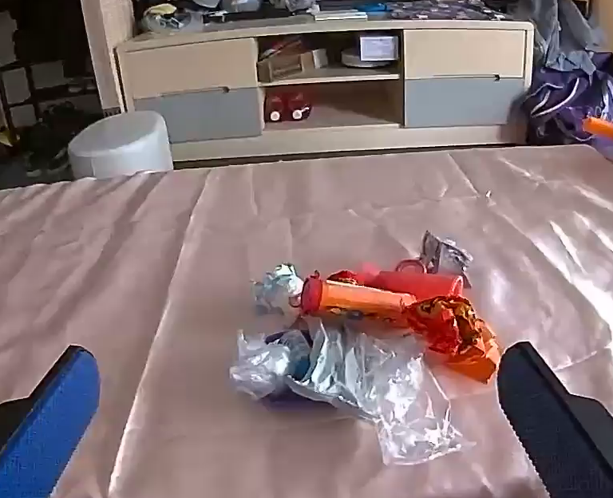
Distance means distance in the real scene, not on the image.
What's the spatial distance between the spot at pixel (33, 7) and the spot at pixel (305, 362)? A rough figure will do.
Around 7 ft.
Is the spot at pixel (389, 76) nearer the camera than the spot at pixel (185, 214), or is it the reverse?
The spot at pixel (185, 214).
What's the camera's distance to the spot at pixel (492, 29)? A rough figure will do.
Around 5 ft.
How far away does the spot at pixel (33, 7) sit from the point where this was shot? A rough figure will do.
Around 5 ft.
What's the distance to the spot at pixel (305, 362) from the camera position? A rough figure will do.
Around 1 ft.
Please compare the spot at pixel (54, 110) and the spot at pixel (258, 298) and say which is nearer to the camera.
The spot at pixel (258, 298).
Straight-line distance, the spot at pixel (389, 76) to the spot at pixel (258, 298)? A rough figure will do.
Around 4 ft.
